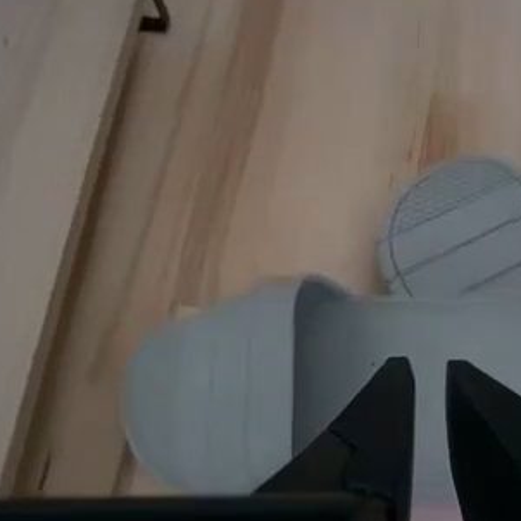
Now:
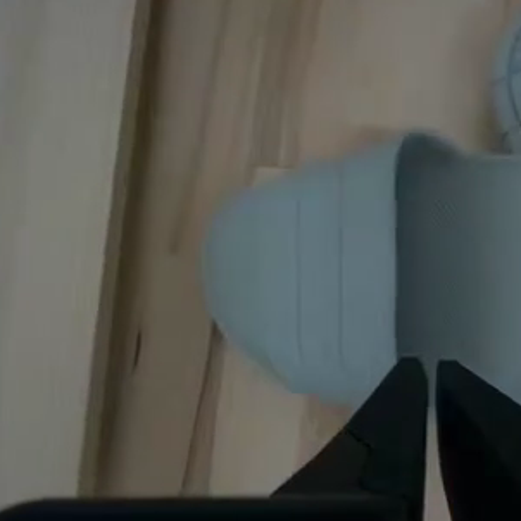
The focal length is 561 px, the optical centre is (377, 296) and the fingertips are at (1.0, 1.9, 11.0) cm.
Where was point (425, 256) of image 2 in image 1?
[317, 373]
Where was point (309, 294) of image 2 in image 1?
[220, 408]
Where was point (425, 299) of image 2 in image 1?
[317, 409]
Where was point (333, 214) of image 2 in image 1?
[244, 339]
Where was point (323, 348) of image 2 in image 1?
[228, 452]
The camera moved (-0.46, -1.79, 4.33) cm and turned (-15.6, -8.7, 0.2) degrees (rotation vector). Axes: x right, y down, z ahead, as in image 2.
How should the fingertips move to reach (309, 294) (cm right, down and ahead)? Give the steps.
Same point in image 1: (220, 408)
Lens distortion: small
Corrected for the turn = (220, 408) rotated by (15.6, 8.7, -0.2) degrees = (311, 253)
Shift in y = 253 - 294 = -41 px
Pixels from centre = 253 - 296 = -43 px
Depth = (focal length * move down - pixels from centre * move ahead) / shift = (561 * (-1.79) - (-43) * 4.33) / (-41) = (-1004.19 - (-186.19)) / (-41) = -818 / (-41) = 20.0 cm
Right of the camera = (x - centre x) * depth / focal length = (309 - 377) * 20.0 / 561 = -2.4 cm
Down from the camera = (y - centre y) * depth / focal length = (294 - 296) * 20.0 / 561 = -0.1 cm
From the fingertips = (right, down, depth) - fingertips = (-2.4, -0.1, 20.0) - (1.0, 1.9, 11.0) = (-3.4, -2.0, 9.0) cm
Would closing now pinch that exact spot? no
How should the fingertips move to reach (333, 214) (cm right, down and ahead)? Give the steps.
Same point in image 1: (244, 339)
Lens distortion: small
Corrected for the turn = (244, 339) rotated by (15.6, 8.7, -0.2) degrees = (330, 186)
Shift in y = 186 - 214 = -28 px
Pixels from centre = 186 - 296 = -110 px
Depth = (focal length * move down - pixels from centre * move ahead) / shift = (561 * (-1.79) - (-110) * 4.33) / (-28) = (-1004.19 - (-476.3)) / (-28) = -527.89 / (-28) = 18.9 cm
Right of the camera = (x - centre x) * depth / focal length = (333 - 377) * 18.9 / 561 = -1.5 cm
Down from the camera = (y - centre y) * depth / focal length = (214 - 296) * 18.9 / 561 = -2.8 cm
From the fingertips = (right, down, depth) - fingertips = (-1.5, -2.8, 18.9) - (1.0, 1.9, 11.0) = (-2.5, -4.7, 7.9) cm
Would closing now pinch that exact spot? no
